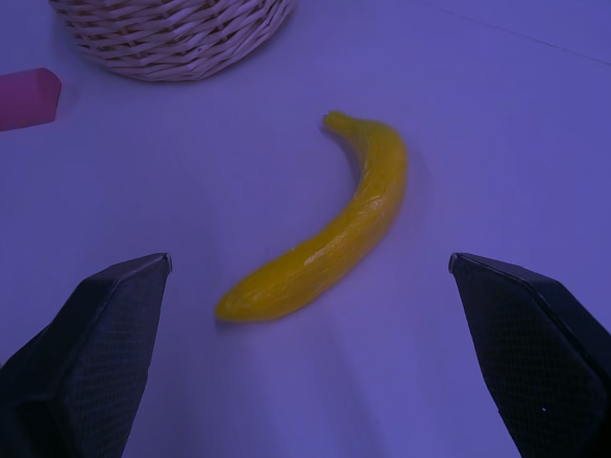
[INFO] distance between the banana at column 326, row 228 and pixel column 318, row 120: 0.109 metres
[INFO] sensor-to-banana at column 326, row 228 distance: 0.200 metres
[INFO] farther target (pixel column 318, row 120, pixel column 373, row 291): pixel column 318, row 120
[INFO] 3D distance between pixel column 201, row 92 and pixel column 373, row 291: 0.193 metres
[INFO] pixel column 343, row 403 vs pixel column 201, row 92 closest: pixel column 343, row 403
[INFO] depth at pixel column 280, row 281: 0.187 metres
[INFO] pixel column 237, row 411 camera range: 0.185 metres
